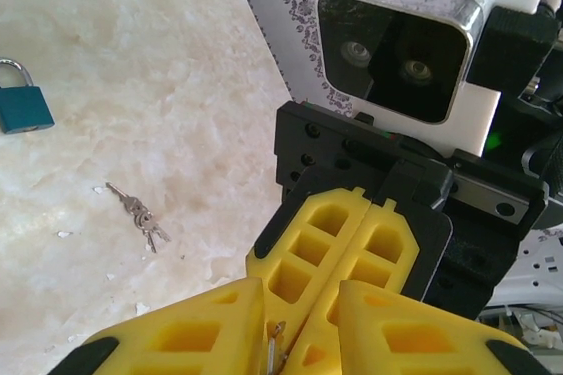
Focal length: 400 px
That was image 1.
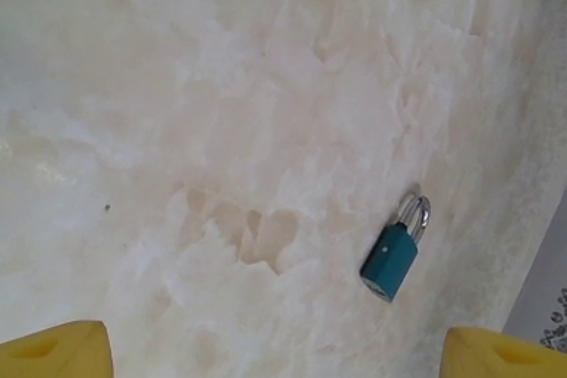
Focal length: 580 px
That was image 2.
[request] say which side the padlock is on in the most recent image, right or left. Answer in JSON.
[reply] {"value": "right"}
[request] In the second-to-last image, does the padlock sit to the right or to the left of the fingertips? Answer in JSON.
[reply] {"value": "left"}
